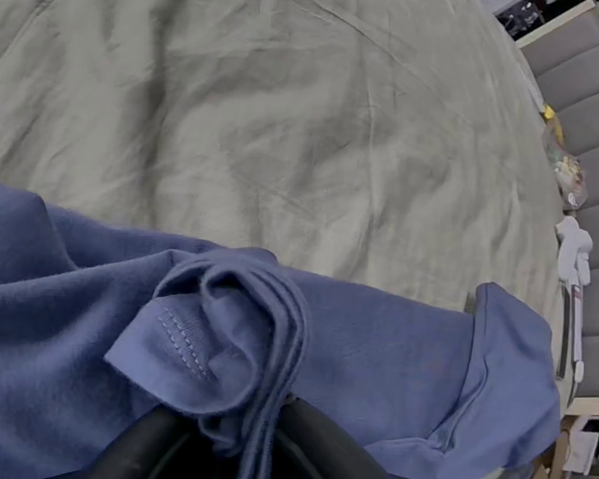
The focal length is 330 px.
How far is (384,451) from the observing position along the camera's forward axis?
0.173m

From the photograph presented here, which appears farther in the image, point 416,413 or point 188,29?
point 416,413

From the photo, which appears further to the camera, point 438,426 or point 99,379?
point 438,426

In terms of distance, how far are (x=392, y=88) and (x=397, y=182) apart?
0.281ft

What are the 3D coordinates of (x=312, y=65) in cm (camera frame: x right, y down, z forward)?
(1.2, -10.8, 18.9)

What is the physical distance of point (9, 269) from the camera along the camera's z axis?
74 millimetres

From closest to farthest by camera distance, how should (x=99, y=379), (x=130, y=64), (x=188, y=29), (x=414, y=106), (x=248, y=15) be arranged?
(x=99, y=379) → (x=130, y=64) → (x=188, y=29) → (x=248, y=15) → (x=414, y=106)

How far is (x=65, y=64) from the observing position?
0.101 m

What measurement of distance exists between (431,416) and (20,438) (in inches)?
8.98

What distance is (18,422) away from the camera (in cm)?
6.9

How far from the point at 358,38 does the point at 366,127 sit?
90mm

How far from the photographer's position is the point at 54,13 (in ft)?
0.322

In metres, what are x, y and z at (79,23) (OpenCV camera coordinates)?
(-0.095, -0.100, 0.106)

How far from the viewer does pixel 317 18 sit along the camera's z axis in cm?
20.8

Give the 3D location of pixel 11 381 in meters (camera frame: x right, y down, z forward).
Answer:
(-0.088, 0.047, 0.071)

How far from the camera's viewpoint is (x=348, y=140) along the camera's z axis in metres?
0.193

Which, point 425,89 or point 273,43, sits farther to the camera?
point 425,89

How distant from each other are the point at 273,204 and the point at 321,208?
0.029m

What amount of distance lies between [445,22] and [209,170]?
492mm

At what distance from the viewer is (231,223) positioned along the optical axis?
0.446 ft

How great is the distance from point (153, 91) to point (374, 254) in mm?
143

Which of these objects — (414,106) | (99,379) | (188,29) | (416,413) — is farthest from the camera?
(414,106)

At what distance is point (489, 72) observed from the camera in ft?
1.571
